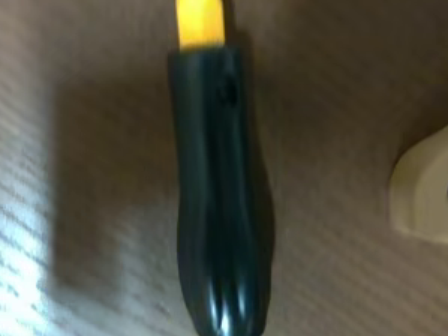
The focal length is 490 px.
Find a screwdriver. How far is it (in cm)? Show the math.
Location: (224, 242)
Edges: (176, 147), (253, 143)
Size in the image = sqrt((253 - 176)**2 + (147 - 143)**2) = 77 px
Real size ~ 1.9 cm
Distance from the camera = focal length * real size / size in the image = 490 * 1.9 / 77 = 12.1 cm
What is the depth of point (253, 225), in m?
0.122
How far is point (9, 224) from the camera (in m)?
0.133
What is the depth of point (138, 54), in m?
0.126
